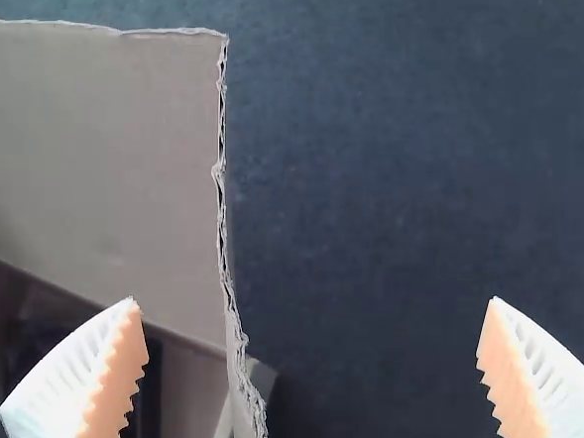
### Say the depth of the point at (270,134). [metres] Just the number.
0.334

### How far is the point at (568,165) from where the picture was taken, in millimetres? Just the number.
312

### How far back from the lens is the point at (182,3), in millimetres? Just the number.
381

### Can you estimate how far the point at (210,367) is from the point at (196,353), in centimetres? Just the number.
1.1

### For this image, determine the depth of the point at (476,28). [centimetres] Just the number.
35.4

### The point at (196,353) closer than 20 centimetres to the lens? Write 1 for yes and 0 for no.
0

